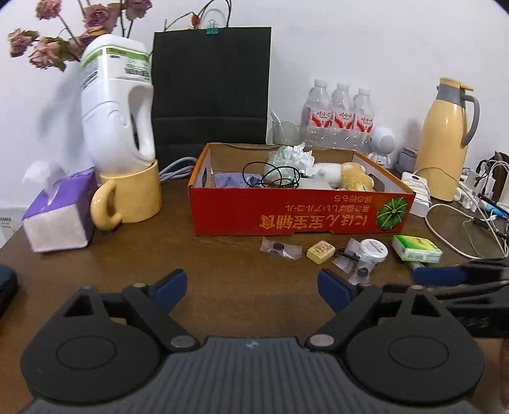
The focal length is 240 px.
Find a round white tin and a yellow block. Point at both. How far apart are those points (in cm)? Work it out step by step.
Round white tin: at (373, 250), depth ≈ 28.0 cm
Yellow block: at (320, 252), depth ≈ 27.3 cm
Gap in the image plane ≈ 7.6 cm
Depth gap = 28.0 - 27.3 = 0.7 cm
Distance = √(gap in the image plane² + depth gap²) = √(7.6² + 0.7²) = 7.6 cm
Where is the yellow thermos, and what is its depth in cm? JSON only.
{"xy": [445, 140], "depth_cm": 41.0}
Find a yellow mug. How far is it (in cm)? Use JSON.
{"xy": [130, 199], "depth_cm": 30.9}
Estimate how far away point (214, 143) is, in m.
0.47
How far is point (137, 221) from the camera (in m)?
0.33
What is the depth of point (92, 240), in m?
0.28
